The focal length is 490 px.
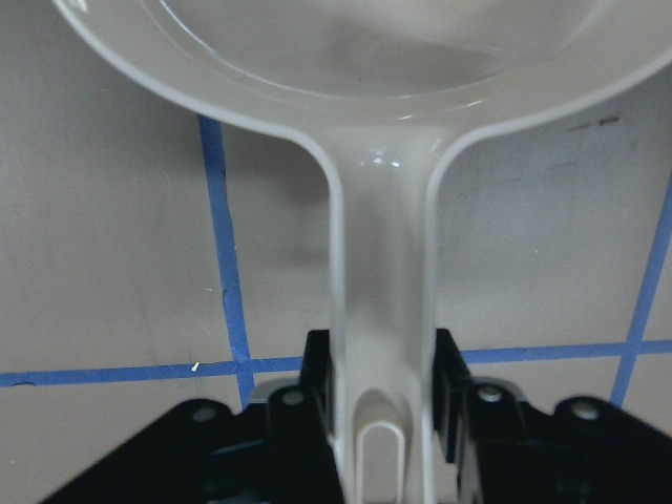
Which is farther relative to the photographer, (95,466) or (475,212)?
(475,212)

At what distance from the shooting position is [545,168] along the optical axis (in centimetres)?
24.5

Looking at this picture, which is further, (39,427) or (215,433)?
(39,427)

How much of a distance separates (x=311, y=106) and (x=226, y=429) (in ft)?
0.39

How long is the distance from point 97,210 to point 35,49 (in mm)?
75

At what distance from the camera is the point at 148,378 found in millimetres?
271

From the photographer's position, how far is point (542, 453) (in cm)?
8.7

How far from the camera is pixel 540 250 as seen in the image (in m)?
0.26

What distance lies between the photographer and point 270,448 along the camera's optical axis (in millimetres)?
90

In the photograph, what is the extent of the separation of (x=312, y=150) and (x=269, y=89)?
2.10 inches

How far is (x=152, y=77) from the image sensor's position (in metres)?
0.14

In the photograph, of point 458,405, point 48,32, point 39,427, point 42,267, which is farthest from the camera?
point 39,427

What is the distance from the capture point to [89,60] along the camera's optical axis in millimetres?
216

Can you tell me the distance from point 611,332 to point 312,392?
0.24 m

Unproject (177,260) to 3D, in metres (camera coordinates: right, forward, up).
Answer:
(-0.084, 0.251, -0.005)

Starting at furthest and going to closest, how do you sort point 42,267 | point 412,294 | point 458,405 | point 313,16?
1. point 42,267
2. point 313,16
3. point 412,294
4. point 458,405

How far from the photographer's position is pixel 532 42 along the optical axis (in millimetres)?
177

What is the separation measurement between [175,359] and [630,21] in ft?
0.84

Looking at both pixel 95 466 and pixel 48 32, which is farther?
pixel 48 32

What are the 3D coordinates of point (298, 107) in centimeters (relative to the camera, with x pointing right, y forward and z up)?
(-1.5, 17.5, 5.2)

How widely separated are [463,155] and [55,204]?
0.20 m

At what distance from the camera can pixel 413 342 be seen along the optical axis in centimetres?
15.1

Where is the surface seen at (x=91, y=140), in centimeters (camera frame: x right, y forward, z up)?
(-11.7, 22.8, 5.2)
